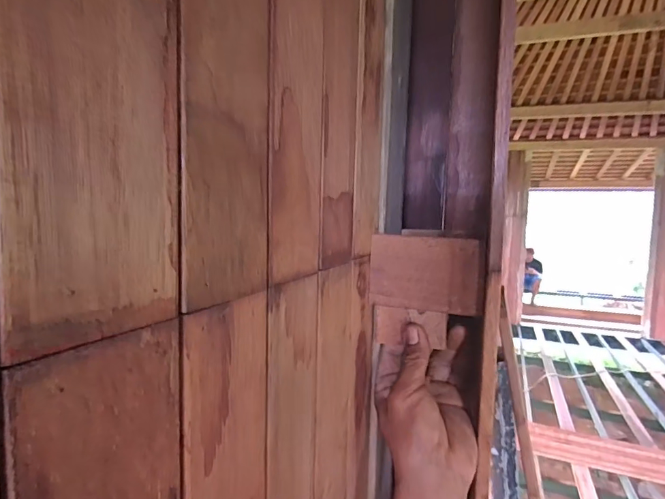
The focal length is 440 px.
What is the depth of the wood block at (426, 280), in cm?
38.5
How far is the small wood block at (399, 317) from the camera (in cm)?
40.4
